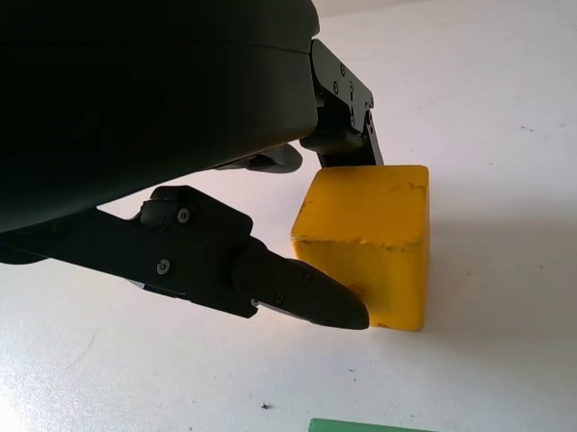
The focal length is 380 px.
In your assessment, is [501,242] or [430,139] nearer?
[501,242]

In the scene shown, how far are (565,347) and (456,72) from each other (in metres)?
0.268

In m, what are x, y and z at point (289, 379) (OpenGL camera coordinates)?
(0.000, -0.072, -0.166)

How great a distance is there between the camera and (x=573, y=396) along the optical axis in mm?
138

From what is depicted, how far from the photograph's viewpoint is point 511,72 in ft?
1.060

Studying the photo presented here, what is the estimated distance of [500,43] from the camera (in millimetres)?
367

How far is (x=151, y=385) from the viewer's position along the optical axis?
0.176 m

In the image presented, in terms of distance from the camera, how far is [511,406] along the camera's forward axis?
0.140m

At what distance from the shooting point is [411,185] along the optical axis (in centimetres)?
13.4

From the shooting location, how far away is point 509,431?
0.134 metres

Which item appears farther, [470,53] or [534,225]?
[470,53]

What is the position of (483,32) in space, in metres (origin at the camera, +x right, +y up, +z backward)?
(0.204, 0.193, -0.393)

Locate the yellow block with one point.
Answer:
(367, 243)

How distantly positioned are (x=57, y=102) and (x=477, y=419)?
0.533ft

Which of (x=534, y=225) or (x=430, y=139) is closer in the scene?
(x=534, y=225)

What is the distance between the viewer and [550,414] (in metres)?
0.135

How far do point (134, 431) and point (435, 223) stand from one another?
0.182 meters

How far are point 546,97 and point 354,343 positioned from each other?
24.7cm
